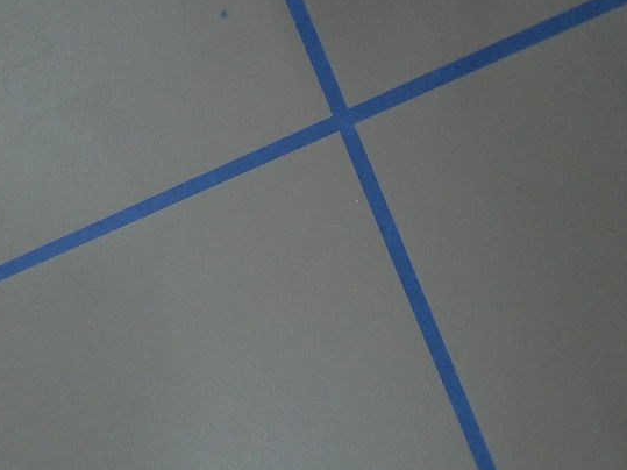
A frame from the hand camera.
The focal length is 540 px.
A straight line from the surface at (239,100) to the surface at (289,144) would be 0.043 m long.
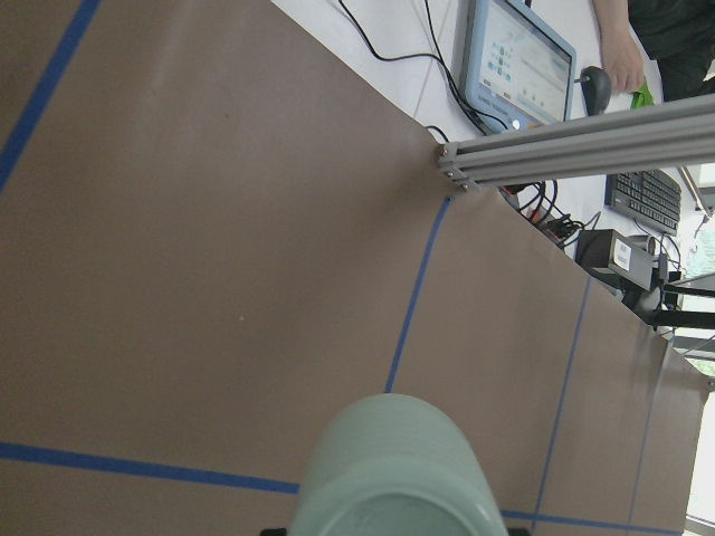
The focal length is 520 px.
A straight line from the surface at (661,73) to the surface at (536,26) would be 0.711 m long.
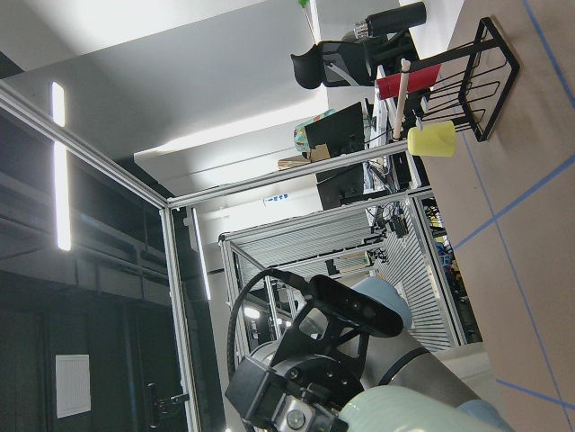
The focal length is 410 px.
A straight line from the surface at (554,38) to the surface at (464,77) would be 0.314 m long.
